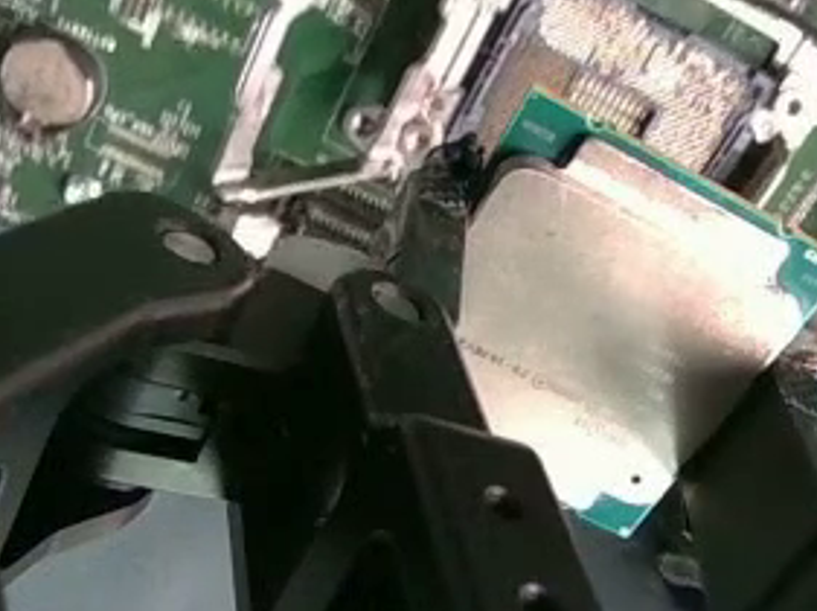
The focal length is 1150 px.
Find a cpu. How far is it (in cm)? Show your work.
Pixel: (617, 341)
Endpoints: (465, 227), (733, 403)
Size in the image = √((733 − 465)² + (403 − 227)²) = 321 px
Actual size ≈ 4.3 cm
Distance = focal length × actual size ÷ size in the image = 1150 × 4.3 ÷ 321 = 15.4 cm
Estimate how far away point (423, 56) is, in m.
0.24
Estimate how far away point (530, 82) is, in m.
0.26
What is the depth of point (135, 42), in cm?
25.3
